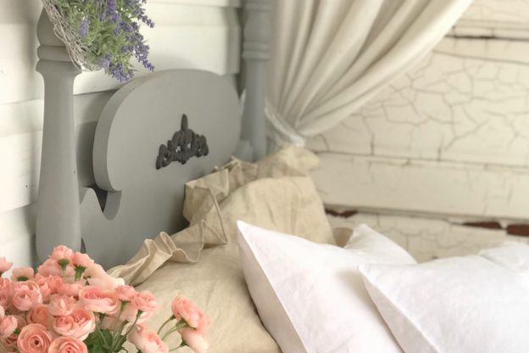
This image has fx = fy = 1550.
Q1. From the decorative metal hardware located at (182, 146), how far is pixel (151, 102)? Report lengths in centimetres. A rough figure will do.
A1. 18

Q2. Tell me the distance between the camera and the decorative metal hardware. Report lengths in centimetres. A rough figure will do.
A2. 250

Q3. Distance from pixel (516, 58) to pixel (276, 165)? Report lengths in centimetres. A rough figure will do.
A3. 79

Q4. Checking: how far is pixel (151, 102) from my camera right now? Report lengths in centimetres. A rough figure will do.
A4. 233

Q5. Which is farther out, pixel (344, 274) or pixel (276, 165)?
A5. pixel (276, 165)

